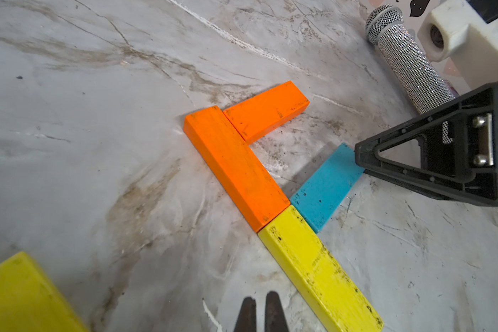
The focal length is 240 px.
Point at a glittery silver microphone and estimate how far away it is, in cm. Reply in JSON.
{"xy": [387, 35], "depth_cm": 34.6}
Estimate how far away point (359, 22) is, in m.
0.414
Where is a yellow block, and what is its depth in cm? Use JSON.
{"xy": [342, 309], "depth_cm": 14.3}
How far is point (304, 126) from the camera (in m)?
0.231
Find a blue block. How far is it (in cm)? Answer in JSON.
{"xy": [318, 197], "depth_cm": 17.6}
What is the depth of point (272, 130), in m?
0.212
